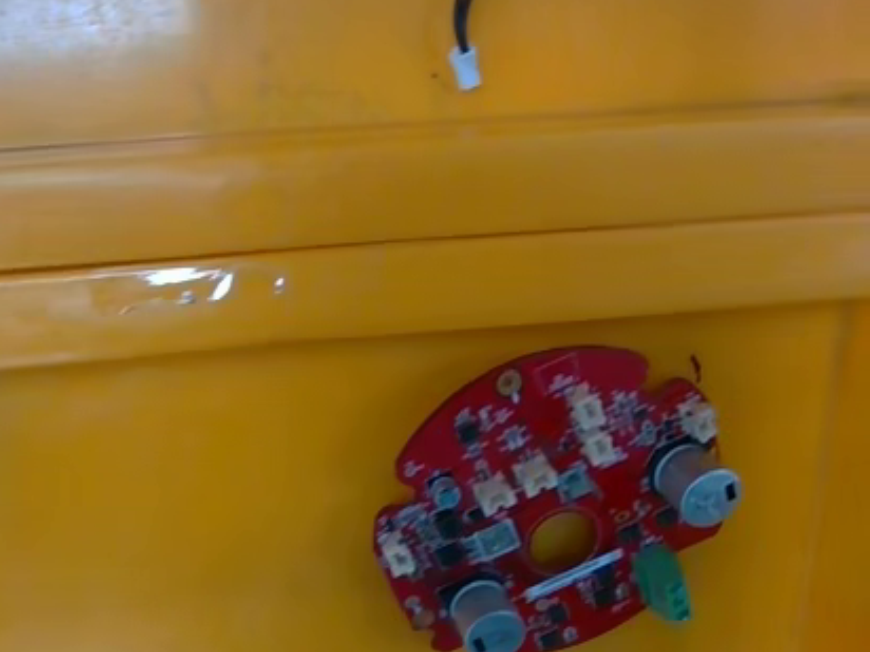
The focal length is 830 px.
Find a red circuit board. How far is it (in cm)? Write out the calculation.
Location: (480, 480)
Endpoints: (388, 581), (713, 419)
Span in pixels = sqrt((713 - 388)^2 + (581 - 419)^2) = 363 px
Real span: about 9.1 cm
Distance from the camera = focal length * real span / span in pixels = 830 * 9.1 / 363 = 20.8 cm
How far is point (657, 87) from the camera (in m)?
0.19
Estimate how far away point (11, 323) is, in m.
0.13
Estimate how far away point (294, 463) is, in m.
0.21
